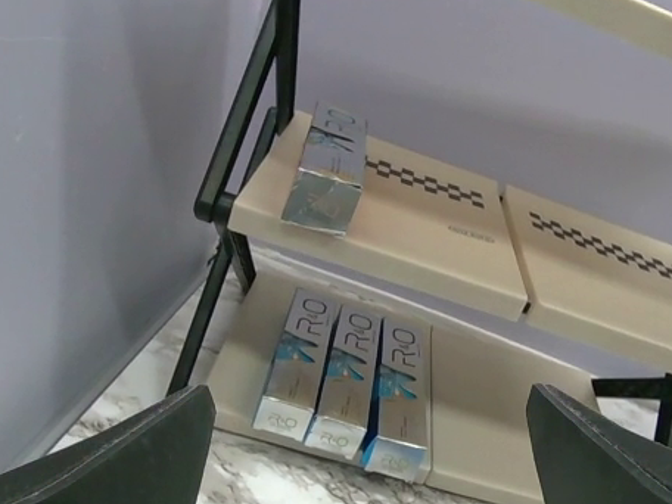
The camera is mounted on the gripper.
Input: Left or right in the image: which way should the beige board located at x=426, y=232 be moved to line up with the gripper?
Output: Left
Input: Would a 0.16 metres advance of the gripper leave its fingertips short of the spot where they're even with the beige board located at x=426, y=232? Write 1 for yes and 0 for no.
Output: 1
